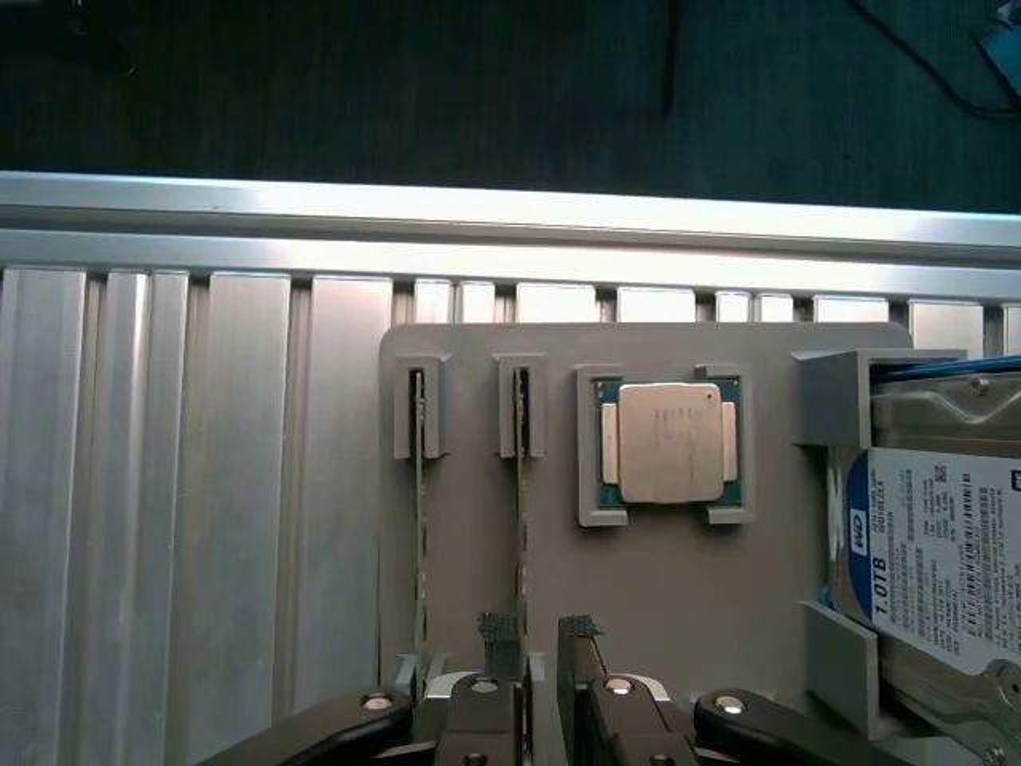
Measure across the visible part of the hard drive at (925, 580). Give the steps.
Physical span ≈ 10.5 cm
Opposite edges: (925, 366), (925, 718)
Span in pixels = 718 - 366 = 352 px
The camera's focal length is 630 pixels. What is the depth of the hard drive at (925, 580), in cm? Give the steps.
Depth = focal length * physical span / span in pixels = 630 * 10.5 / 352 = 18.8 cm
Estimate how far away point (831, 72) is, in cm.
116.4
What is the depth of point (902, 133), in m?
1.164
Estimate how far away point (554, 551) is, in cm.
23.4
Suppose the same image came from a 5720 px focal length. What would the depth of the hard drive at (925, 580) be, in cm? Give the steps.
Depth = focal length * physical span / span in pixels = 5720 * 10.5 / 352 = 170.6 cm
